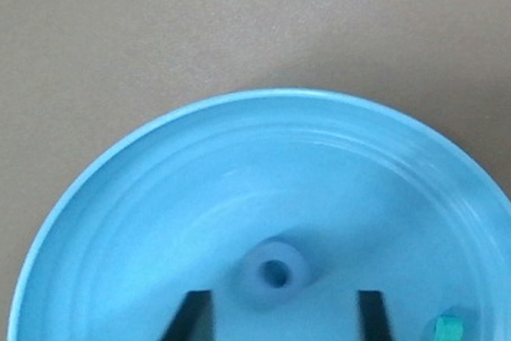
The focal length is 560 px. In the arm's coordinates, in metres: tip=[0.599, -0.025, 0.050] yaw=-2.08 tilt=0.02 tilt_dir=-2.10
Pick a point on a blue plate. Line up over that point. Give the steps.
Blue plate: at (282, 200)
Spot straight below the gripper: (289, 258)
Error right in the picture ≈ -0.002 m
Error up in the picture ≈ 0.022 m
Picture right, in the arm's axes = (cos(yaw), sin(yaw)) = (cos(-2.08), sin(-2.08)) = (-0.487, -0.873)
Picture up, in the arm's axes = (-sin(yaw), cos(yaw)) = (0.873, -0.487)
Move = error right × picture right + error up × picture up = -0.002 × (-0.487, -0.873) + 0.022 × (0.873, -0.487) = (0.020, -0.009) m
Goal = tip + move = (0.599, -0.025) + (0.020, -0.009) = (0.619, -0.034) m
Distance to move = √(0.020² + (-0.009)²) = 0.022 m
Lined up to begin with (within 0.02 m)? 0.022 ≥ 0.02, so no
